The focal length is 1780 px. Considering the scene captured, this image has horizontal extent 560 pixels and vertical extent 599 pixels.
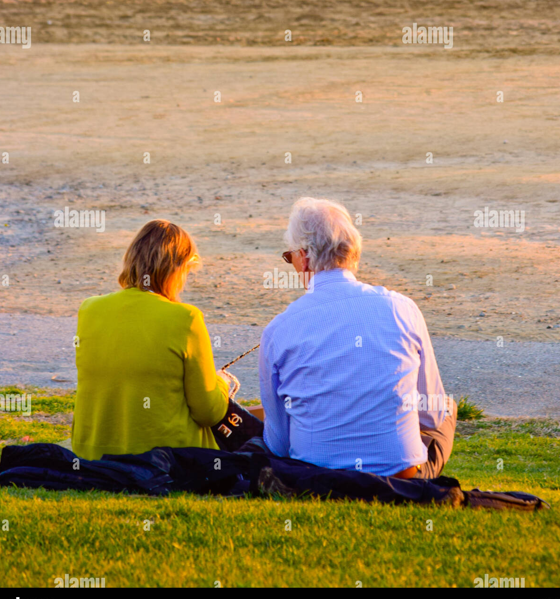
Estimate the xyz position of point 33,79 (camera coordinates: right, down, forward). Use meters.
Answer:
(-7.62, -6.79, 55.11)

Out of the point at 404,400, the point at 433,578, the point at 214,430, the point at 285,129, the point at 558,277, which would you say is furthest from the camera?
the point at 285,129

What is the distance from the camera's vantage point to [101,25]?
6999cm

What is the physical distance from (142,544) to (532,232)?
19984 millimetres

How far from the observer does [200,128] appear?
140ft

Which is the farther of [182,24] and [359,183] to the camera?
[182,24]

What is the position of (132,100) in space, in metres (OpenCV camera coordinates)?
(-4.05, -5.47, 48.97)

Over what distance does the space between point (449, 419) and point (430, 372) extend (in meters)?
0.85

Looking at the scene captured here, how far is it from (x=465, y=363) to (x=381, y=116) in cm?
2698

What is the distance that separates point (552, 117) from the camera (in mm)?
40384

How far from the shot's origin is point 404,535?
22.0ft

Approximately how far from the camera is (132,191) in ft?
108

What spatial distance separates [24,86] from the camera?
5339 centimetres

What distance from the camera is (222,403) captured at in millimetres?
8172

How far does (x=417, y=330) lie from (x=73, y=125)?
37532mm

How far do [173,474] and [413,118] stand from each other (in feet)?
114

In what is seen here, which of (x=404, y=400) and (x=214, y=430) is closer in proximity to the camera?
(x=404, y=400)

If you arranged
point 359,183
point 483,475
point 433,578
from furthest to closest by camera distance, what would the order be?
1. point 359,183
2. point 483,475
3. point 433,578

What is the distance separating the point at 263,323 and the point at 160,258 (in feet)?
36.9

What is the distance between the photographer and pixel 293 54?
5898cm

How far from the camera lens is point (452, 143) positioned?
123 ft

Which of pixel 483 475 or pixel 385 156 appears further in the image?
pixel 385 156
